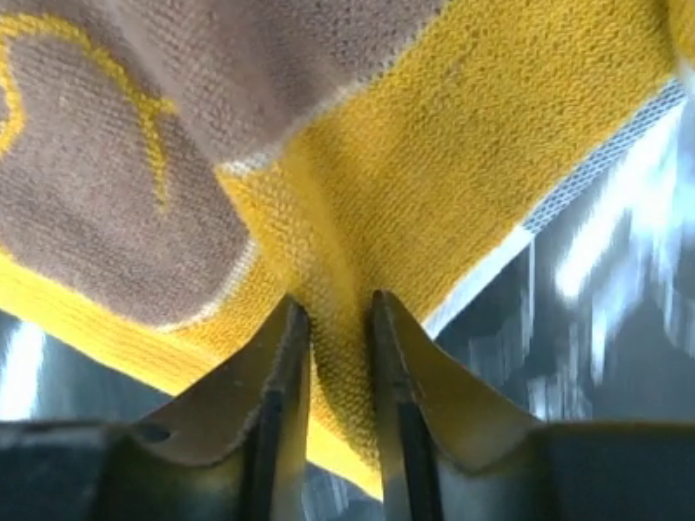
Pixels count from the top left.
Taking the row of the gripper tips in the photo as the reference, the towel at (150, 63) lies above it.
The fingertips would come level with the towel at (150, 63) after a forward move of 2.6 cm.
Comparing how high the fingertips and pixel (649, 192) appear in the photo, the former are lower.
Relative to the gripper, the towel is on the left.
